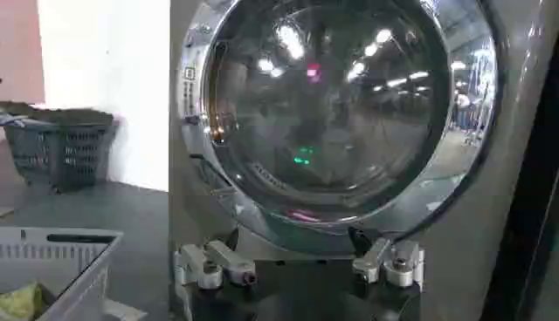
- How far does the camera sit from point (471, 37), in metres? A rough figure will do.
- 0.45m
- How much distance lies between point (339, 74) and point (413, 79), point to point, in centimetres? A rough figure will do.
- 13cm
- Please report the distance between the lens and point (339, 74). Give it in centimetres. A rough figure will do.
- 52cm
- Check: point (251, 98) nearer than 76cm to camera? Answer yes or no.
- yes
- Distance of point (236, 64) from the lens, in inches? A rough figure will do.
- 22in
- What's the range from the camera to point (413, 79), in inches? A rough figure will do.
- 20in
